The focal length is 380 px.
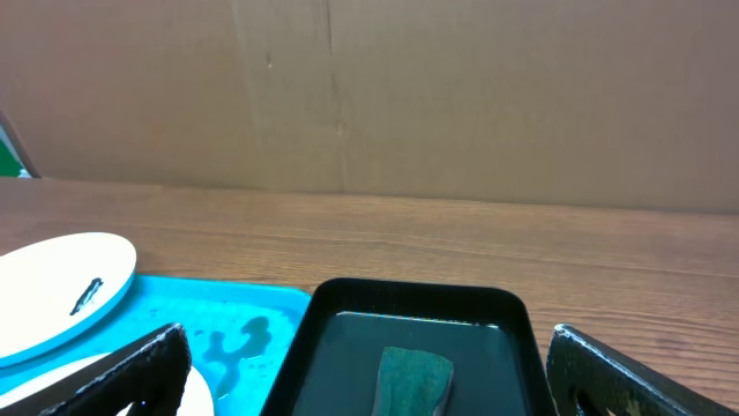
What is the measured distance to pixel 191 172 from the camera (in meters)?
0.719

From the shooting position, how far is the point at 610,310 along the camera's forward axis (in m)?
0.368

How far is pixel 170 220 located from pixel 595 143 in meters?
0.652

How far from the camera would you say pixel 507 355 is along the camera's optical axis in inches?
12.39

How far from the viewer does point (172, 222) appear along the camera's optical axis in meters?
0.587

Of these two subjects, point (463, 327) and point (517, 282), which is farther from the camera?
point (517, 282)

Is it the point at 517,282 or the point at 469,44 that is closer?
the point at 517,282

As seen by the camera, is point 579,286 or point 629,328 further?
point 579,286

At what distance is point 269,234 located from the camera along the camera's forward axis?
1.773 ft

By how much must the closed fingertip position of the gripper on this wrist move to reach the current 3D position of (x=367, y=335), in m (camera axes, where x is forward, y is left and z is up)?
(0.250, -0.002, -0.084)

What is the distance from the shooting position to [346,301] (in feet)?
1.211

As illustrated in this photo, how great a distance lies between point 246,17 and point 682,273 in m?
0.657

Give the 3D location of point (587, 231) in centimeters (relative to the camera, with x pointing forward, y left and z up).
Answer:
(51.2, -30.4, -3.5)

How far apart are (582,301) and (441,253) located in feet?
0.530

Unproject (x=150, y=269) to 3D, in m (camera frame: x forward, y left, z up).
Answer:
(0.465, 0.269, -0.079)

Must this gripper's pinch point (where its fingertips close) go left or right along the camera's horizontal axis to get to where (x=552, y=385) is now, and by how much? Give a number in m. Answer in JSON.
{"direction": "right", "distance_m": 0.047}

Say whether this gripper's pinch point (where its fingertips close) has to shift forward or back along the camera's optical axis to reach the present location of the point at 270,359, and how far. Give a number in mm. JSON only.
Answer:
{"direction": "forward", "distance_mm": 230}

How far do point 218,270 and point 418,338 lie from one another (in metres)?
0.260

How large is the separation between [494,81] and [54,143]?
87.1cm

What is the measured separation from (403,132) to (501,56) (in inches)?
6.83

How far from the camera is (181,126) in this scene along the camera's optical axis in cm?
67.4

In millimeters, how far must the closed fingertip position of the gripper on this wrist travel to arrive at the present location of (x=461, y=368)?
247

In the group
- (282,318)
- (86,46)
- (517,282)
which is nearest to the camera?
(282,318)

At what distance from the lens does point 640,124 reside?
1.677 ft

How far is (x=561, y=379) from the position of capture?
0.289ft

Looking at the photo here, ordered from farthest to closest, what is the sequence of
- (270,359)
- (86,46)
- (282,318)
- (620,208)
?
(86,46) → (620,208) → (282,318) → (270,359)

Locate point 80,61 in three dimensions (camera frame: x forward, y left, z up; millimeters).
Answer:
(662, 510, 258)
